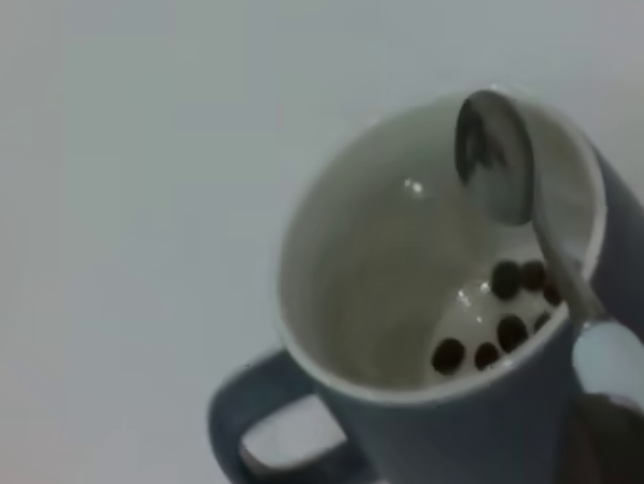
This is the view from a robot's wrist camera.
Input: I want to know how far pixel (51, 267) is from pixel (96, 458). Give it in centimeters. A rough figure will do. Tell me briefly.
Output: 9 centimetres or so.
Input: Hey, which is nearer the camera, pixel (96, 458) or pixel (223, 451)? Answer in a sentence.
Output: Pixel (223, 451) is closest.
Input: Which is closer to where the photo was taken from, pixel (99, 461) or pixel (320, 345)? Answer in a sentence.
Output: It's pixel (320, 345).
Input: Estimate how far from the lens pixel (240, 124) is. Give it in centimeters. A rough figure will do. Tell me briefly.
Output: Somewhere near 40 centimetres.
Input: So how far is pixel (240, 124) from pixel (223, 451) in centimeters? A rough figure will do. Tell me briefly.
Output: 18 centimetres
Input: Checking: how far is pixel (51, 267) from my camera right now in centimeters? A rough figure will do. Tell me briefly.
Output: About 41 centimetres.
